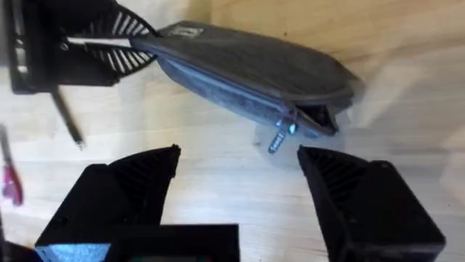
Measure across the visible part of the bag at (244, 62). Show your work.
Actual size ≈ 20.7 cm
Edge pixels: (189, 21), (337, 132)
Apparent size = √((337 - 189)² + (132 - 21)²) = 185 px
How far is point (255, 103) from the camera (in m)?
0.23
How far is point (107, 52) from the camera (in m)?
0.26
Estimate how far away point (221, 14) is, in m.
0.32
